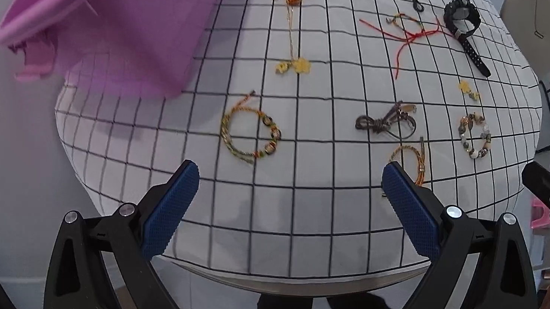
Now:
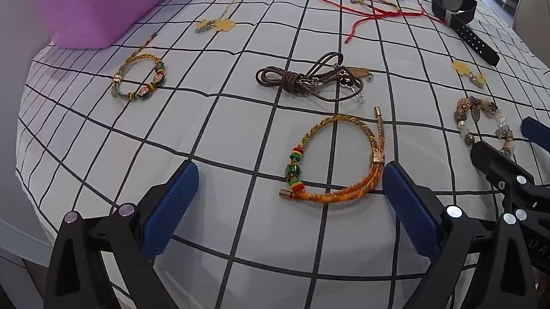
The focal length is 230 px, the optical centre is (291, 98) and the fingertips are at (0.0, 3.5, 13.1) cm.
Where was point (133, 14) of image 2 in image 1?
[190, 52]
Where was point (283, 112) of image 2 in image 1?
[373, 145]
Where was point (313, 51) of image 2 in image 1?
[377, 89]
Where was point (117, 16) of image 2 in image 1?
[181, 64]
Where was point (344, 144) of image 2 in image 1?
[407, 162]
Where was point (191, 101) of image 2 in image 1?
[316, 150]
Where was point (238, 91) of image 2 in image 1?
[345, 136]
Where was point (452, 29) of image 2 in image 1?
[459, 42]
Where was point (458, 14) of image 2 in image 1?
[466, 33]
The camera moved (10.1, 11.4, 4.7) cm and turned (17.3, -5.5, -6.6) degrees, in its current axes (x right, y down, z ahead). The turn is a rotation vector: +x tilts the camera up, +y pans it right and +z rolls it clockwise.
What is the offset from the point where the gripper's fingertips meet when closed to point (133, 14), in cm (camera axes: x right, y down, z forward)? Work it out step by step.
Match in image 1: (190, 52)
Lens distortion: too large to triangulate
Depth ≈ 21.5 cm
Right of the camera ≈ -19.1 cm
Down from the camera ≈ -10.2 cm
From the fingertips = (right, down, depth) − fingertips = (-19.1, -10.2, 21.5) − (0.0, 3.5, 13.1) = (-19.1, -13.7, 8.4) cm
Between the fingers? no
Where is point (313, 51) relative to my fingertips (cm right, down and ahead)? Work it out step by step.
Match in image 1: (377, 89)
Lens distortion: small
With the camera's turn undone = (377, 89) rotated by (-17.3, 5.5, 6.6) degrees = (404, 173)
Disparity in y = 173 − 51 = 122 px
Pixels from centre = 173 − 98 = 75 px
Depth = (focal length × move down − pixels from centre × move ahead) / disparity = (230 × 11.4 − 75 × 4.7) / 122 = (2622 − 352.5) / 122 = 2269.5 / 122 = 18.6 cm
Right of the camera = (x − centre x) × depth / focal length = (313 − 291) × 18.6 / 230 = 1.8 cm
Down from the camera = (y − centre y) × depth / focal length = (51 − 98) × 18.6 / 230 = -3.8 cm
From the fingertips = (right, down, depth) − fingertips = (1.8, -3.8, 18.6) − (0.0, 3.5, 13.1) = (1.8, -7.3, 5.5) cm
Between the fingers? no
